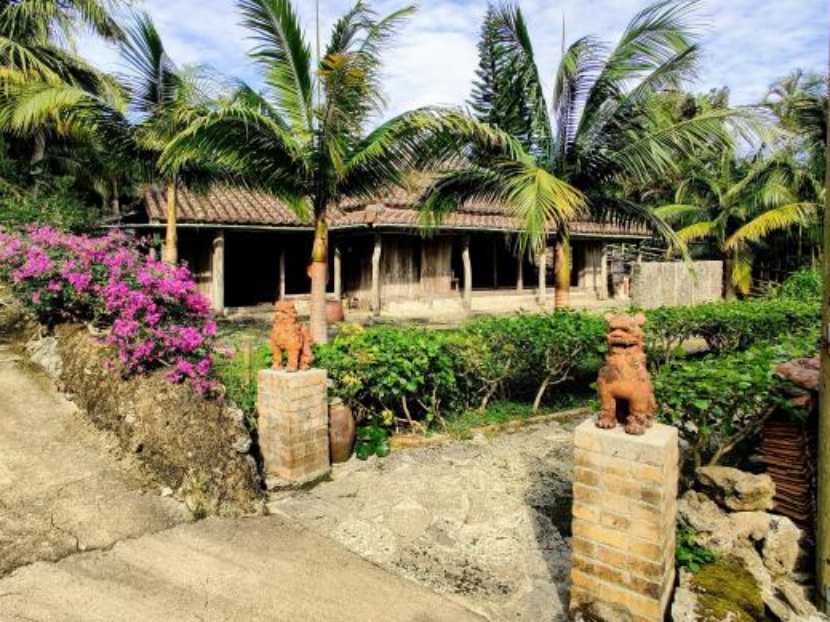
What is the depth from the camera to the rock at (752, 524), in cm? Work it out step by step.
Opposite edges: (727, 517), (771, 517)
Physical size across the line of sight ≈ 23.9 cm
Size in the image = 771 − 727 = 44 px
Focal length ≈ 550 px
Distance from the camera = focal length × physical size ÷ size in the image = 550 × 23.9 ÷ 44 = 298.8 cm
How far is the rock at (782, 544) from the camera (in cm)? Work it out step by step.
Opposite edges: (782, 516), (782, 575)
Physical size across the line of sight ≈ 31.3 cm
Size in the image = 575 − 516 = 59 px
Distance from the camera = focal length × physical size ÷ size in the image = 550 × 31.3 ÷ 59 = 291.8 cm
